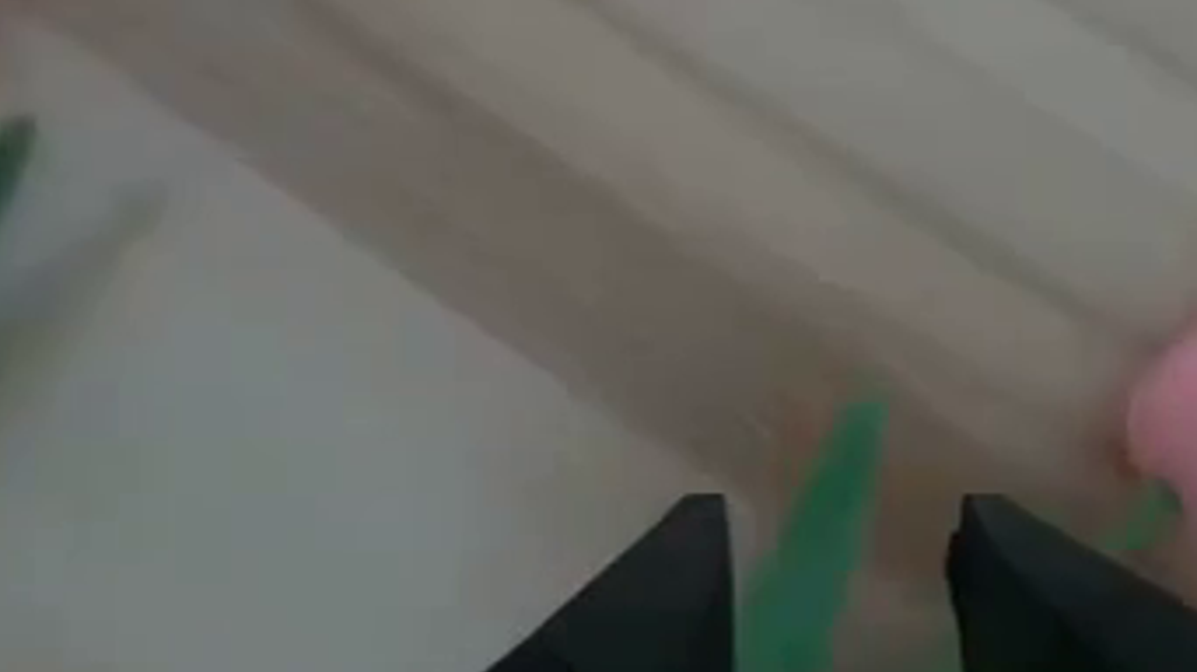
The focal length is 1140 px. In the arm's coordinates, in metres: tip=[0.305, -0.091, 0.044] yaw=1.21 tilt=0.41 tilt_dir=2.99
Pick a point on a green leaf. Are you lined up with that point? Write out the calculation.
Green leaf: at (806, 533)
Spot straight below the gripper: (855, 489)
Gap right in the picture: about -0.006 m
Gap up in the picture: about -0.006 m
Picture right, in the arm's axes = (cos(yaw), sin(yaw)) = (cos(1.21), sin(1.21)) = (0.353, 0.936)
Picture up, in the arm's axes = (-sin(yaw), cos(yaw)) = (-0.936, 0.353)
Move = gap right * picture right + gap up * picture up = -0.006 * (0.353, 0.936) + (-0.006) * (-0.936, 0.353) = (0.003, -0.008) m
Target = tip + move = (0.305, -0.091) + (0.003, -0.008) = (0.308, -0.099) m
Distance to move = sqrt(0.003^2 + (-0.008)^2) = 0.009 m
Lined up (within 0.02 m)? 0.009 < 0.02, so yes
